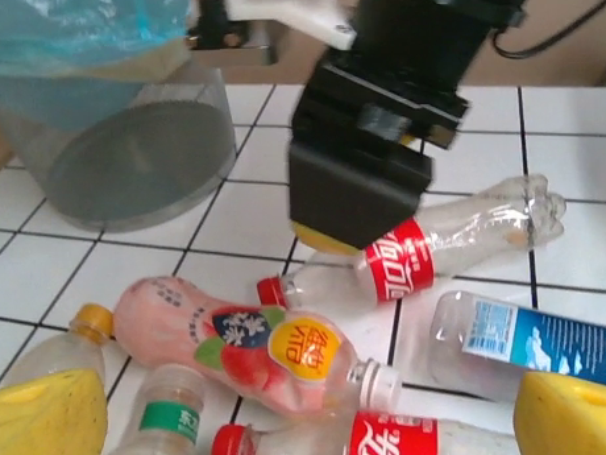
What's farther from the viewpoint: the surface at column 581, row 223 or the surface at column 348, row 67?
surface at column 581, row 223
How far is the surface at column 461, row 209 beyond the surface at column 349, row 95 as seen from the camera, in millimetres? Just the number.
200
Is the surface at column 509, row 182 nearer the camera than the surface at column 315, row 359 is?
Nope.
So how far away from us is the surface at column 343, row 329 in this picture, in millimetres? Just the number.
403
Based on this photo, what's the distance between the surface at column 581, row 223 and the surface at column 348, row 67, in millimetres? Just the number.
332
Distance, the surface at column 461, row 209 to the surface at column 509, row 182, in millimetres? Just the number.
53
